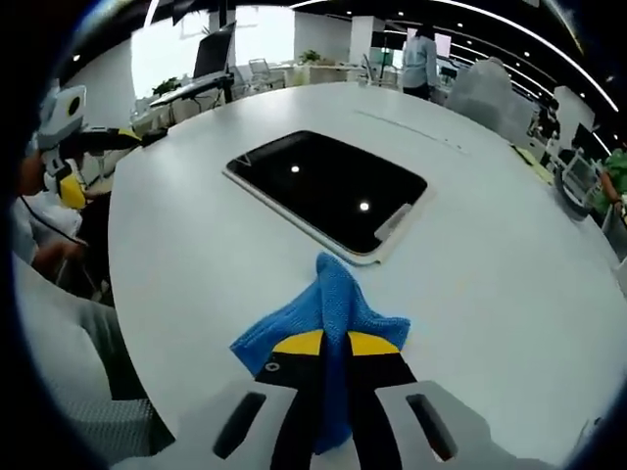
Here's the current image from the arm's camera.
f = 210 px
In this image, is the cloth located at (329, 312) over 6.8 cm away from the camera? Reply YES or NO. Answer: YES.
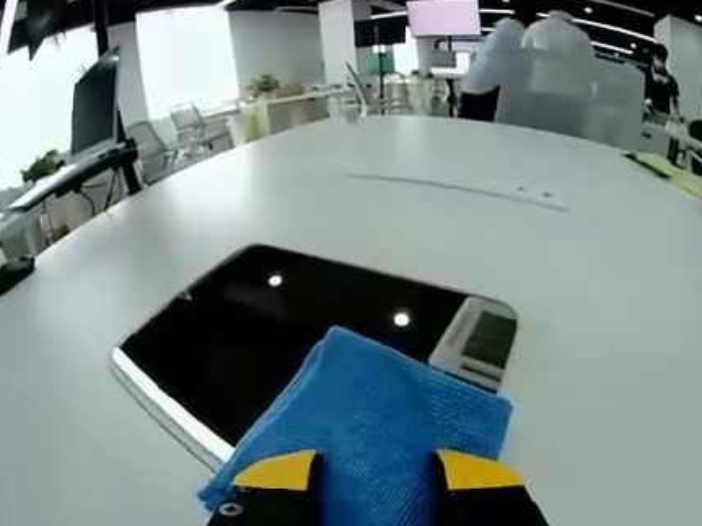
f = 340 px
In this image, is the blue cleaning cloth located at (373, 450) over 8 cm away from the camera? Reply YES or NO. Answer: YES.
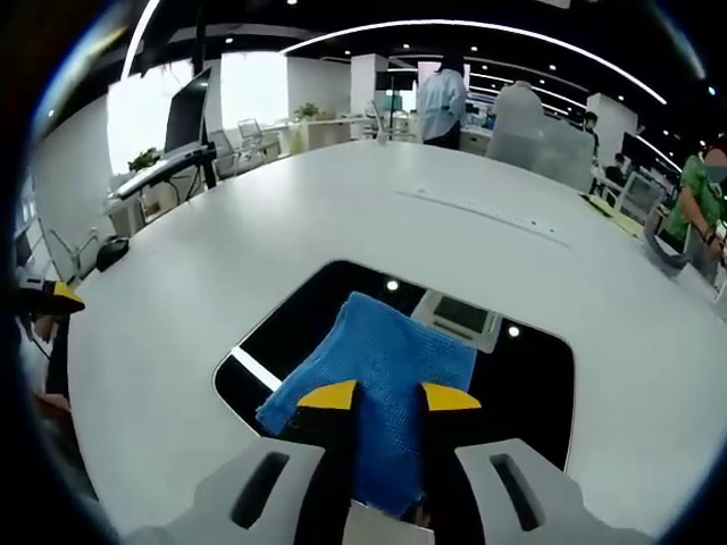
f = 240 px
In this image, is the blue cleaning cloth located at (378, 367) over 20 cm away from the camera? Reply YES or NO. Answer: NO.
